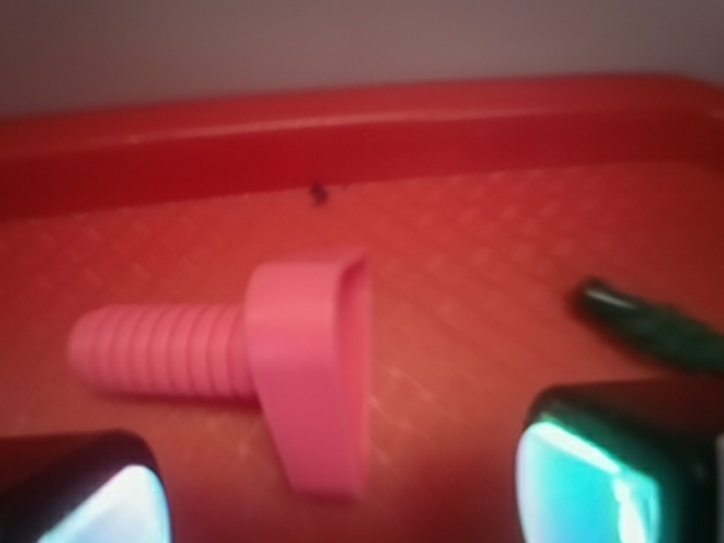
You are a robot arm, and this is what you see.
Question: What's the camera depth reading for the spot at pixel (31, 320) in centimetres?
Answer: Around 10 centimeters.

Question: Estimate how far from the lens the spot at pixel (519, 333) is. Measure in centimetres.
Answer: Around 11 centimeters.

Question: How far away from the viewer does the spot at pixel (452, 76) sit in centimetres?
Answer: Around 12 centimeters.

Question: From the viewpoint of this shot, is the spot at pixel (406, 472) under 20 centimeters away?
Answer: Yes.

